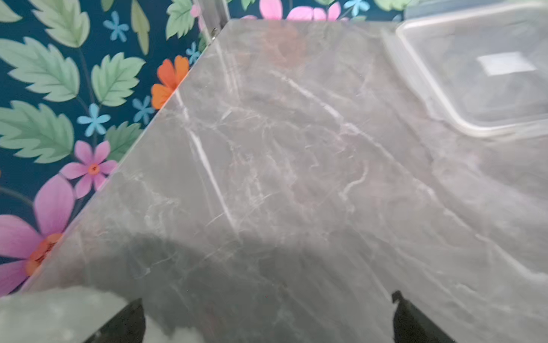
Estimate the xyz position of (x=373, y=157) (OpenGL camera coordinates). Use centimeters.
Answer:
(8.2, 1.0, -20.7)

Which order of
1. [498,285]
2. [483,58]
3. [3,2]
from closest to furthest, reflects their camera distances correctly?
[498,285] → [3,2] → [483,58]

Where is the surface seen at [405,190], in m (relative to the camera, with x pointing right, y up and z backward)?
(0.098, -0.013, -0.187)

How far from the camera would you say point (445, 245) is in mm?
162

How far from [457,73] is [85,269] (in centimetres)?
36.6

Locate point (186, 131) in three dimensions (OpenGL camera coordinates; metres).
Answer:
(-0.091, 0.039, -0.264)

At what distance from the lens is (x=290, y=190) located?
0.662 ft

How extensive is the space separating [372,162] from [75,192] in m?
0.307

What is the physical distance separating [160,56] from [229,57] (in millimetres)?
112

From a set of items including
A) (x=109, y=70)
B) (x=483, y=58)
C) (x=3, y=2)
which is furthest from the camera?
(x=109, y=70)

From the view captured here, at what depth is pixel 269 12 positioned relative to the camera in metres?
0.406

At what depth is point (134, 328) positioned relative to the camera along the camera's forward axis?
7.8 centimetres

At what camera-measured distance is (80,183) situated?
0.281 metres

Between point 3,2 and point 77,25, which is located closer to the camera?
point 3,2

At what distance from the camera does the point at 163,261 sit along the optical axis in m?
0.184

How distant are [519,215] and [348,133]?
0.128 meters

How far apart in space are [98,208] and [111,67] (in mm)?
175

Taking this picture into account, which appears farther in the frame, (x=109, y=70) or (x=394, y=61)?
(x=109, y=70)

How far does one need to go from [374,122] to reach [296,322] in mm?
168

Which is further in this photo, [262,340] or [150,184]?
[150,184]

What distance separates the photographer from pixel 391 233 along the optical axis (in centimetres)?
17.1

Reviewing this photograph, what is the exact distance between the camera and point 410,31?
1.002ft

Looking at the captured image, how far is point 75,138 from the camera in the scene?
10.89 inches
